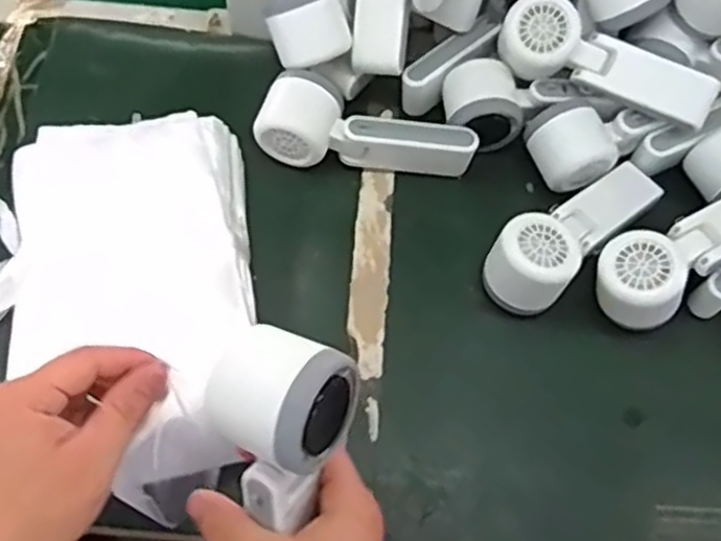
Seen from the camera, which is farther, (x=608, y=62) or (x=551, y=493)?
(x=608, y=62)

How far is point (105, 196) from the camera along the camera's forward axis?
51.8 centimetres

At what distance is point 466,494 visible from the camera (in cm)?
48.2

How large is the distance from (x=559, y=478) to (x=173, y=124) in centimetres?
37.1

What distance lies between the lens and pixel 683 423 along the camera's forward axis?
1.695 ft

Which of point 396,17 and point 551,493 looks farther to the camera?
point 396,17

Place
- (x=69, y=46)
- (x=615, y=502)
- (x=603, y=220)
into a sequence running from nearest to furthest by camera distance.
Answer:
(x=615, y=502) → (x=603, y=220) → (x=69, y=46)

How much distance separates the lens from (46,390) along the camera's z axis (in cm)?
34.2

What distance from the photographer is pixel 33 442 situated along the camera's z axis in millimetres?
336

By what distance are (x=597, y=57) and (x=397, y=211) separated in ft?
0.630

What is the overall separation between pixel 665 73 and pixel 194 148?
14.07 inches

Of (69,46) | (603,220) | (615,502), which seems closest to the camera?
(615,502)

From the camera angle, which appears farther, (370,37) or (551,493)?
(370,37)

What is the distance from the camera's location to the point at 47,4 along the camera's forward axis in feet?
2.142

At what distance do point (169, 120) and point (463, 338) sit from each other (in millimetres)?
271

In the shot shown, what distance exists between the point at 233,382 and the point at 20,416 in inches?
3.89

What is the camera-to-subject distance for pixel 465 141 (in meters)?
0.560

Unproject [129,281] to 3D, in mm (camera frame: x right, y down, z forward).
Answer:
(-151, 7, 481)

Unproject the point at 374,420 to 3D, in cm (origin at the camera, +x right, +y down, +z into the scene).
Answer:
(1.0, 10.2, 50.1)

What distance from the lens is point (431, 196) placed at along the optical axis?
0.590 metres

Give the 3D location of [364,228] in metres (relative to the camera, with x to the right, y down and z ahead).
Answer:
(0.003, -0.033, 0.567)

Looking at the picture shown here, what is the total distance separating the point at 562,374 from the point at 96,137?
1.250 ft

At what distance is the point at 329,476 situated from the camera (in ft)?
1.254
